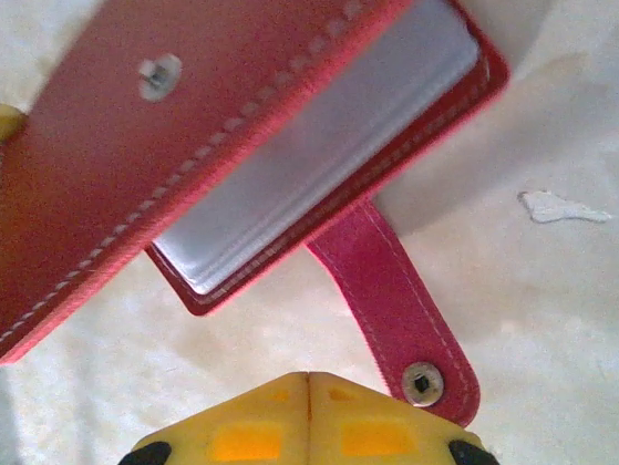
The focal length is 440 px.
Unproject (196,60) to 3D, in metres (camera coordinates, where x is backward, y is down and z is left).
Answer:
(-0.071, -0.028, 0.019)

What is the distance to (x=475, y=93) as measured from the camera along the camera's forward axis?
87mm

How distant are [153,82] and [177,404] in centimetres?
15.6

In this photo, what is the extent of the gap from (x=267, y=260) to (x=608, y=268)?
78mm

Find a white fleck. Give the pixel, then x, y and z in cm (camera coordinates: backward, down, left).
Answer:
(564, 207), at (-9.3, -0.5, -5.4)

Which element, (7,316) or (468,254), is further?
(468,254)

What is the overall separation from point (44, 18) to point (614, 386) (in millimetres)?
208

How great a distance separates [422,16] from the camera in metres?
0.080

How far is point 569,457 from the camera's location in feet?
0.360

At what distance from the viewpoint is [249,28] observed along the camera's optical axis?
0.216 ft

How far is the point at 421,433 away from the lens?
0.216ft

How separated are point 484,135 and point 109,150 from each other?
7.7 cm

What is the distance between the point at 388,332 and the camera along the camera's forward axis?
0.352ft

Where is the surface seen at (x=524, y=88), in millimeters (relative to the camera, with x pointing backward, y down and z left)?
(-90, -30, -44)

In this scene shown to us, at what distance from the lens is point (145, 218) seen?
6.3 cm

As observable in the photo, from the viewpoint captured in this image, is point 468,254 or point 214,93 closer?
point 214,93

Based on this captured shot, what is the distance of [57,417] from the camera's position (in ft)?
0.860

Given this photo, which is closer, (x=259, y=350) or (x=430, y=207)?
(x=430, y=207)
